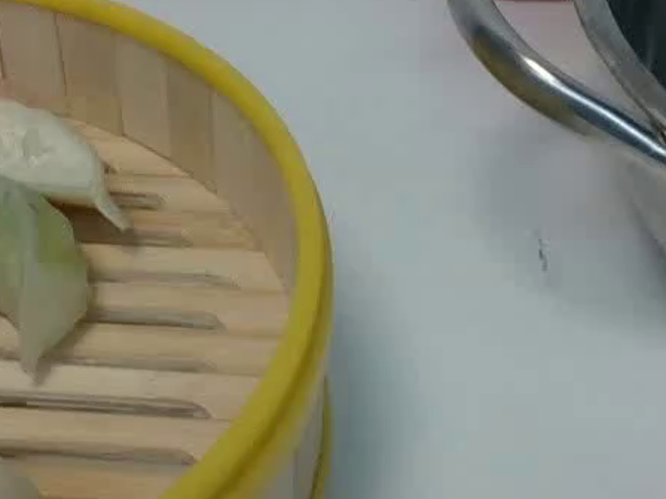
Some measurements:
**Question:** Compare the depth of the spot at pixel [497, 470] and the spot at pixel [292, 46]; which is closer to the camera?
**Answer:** The spot at pixel [497, 470]

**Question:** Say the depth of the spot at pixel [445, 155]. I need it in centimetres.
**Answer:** 39.7 centimetres

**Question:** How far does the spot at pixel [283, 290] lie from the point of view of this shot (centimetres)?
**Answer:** 30.3 centimetres

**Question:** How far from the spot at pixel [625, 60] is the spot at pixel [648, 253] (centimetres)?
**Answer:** 8.6 centimetres

